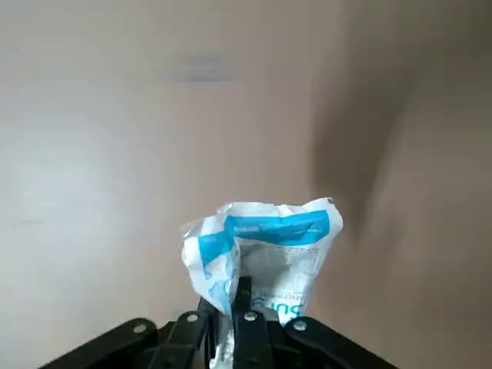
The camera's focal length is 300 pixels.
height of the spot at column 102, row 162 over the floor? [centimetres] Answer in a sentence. It's 0.0 cm up.
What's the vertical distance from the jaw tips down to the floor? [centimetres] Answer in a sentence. I'd estimate 9.5 cm.
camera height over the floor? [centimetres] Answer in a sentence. The camera is at 21.3 cm.
